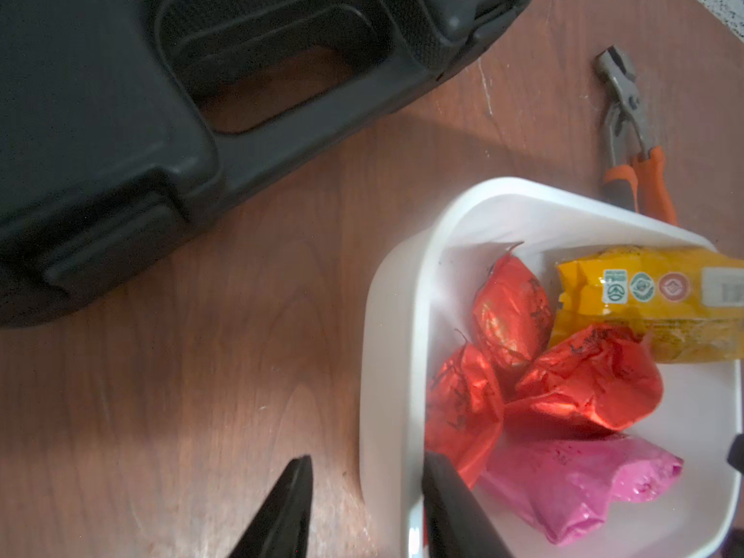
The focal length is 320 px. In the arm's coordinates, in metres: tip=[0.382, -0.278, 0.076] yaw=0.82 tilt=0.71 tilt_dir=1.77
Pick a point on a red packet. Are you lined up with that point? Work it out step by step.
Red packet: at (592, 382)
Where the gripper would land if lowered vertically: (370, 465)
Offset right in the image ≈ 0.128 m
Offset up in the image ≈ 0.010 m
Image right, in the arm's axes = (cos(yaw), sin(yaw)) = (cos(0.82), sin(0.82)) = (0.682, 0.731)
Image up, in the arm's axes = (-sin(yaw), cos(yaw)) = (-0.731, 0.682)
Move = offset right · image right + offset up · image up = 0.128 · (0.682, 0.731) + 0.010 · (-0.731, 0.682) = (0.080, 0.100) m
Goal = tip + move = (0.382, -0.278) + (0.080, 0.100) = (0.462, -0.178) m
Length of the move = √(0.080² + 0.100²) = 0.128 m
Lined up (within 0.02 m)? 0.128 ≥ 0.02, so no
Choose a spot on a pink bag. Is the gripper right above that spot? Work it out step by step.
Pink bag: at (557, 480)
Where the gripper would land if lowered vertically: (370, 465)
Offset right in the image ≈ 0.092 m
Offset up in the image ≈ -0.025 m
Image right, in the arm's axes = (cos(yaw), sin(yaw)) = (cos(0.82), sin(0.82)) = (0.682, 0.731)
Image up, in the arm's axes = (-sin(yaw), cos(yaw)) = (-0.731, 0.682)
Move = offset right · image right + offset up · image up = 0.092 · (0.682, 0.731) + (-0.025) · (-0.731, 0.682) = (0.081, 0.050) m
Goal = tip + move = (0.382, -0.278) + (0.081, 0.050) = (0.463, -0.228) m
Length of the move = √(0.081² + 0.050²) = 0.095 m
Lined up (within 0.02 m)? 0.095 ≥ 0.02, so no
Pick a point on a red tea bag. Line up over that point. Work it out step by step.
Red tea bag: at (464, 410)
Where the gripper would land if lowered vertically: (370, 465)
Offset right in the image ≈ 0.064 m
Offset up in the image ≈ -0.001 m
Image right, in the arm's axes = (cos(yaw), sin(yaw)) = (cos(0.82), sin(0.82)) = (0.682, 0.731)
Image up, in the arm's axes = (-sin(yaw), cos(yaw)) = (-0.731, 0.682)
Move = offset right · image right + offset up · image up = 0.064 · (0.682, 0.731) + (-0.001) · (-0.731, 0.682) = (0.044, 0.046) m
Goal = tip + move = (0.382, -0.278) + (0.044, 0.046) = (0.426, -0.232) m
Length of the move = √(0.044² + 0.046²) = 0.064 m
Lined up before moving (within 0.02 m)? 0.064 ≥ 0.02, so no
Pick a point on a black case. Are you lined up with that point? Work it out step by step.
Black case: at (77, 169)
Where the gripper would land if lowered vertically: (370, 465)
Offset right in the image ≈ -0.070 m
Offset up in the image ≈ 0.071 m
Image right, in the arm's axes = (cos(yaw), sin(yaw)) = (cos(0.82), sin(0.82)) = (0.682, 0.731)
Image up, in the arm's axes = (-sin(yaw), cos(yaw)) = (-0.731, 0.682)
Move = offset right · image right + offset up · image up = -0.070 · (0.682, 0.731) + 0.071 · (-0.731, 0.682) = (-0.100, -0.003) m
Goal = tip + move = (0.382, -0.278) + (-0.100, -0.003) = (0.282, -0.281) m
Length of the move = √((-0.100)² + (-0.003)²) = 0.100 m
Lined up (within 0.02 m)? 0.100 ≥ 0.02, so no
